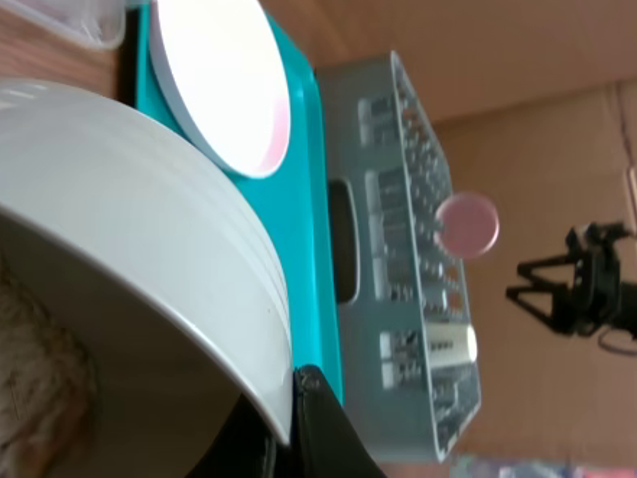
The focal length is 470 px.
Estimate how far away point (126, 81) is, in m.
0.291
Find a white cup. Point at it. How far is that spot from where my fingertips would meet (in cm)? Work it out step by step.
Where the fingertips would meet: pixel (284, 386), depth ≈ 9.5 cm
White cup: pixel (449, 335), depth ≈ 77.4 cm
Forward = object depth - fingertip depth = 77.4 - 9.5 = 67.9 cm
Right of the fingertips ≈ 26.6 cm
Down from the fingertips ≈ 15.6 cm
Distance = √(forward² + right² + down²) = √(67.9² + 26.6² + 15.6²) = 74.6 cm
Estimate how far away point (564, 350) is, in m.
1.026
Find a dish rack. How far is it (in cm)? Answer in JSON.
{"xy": [400, 288], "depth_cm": 53.8}
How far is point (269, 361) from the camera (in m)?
0.078
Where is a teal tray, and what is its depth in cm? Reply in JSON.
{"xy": [285, 197], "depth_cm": 47.0}
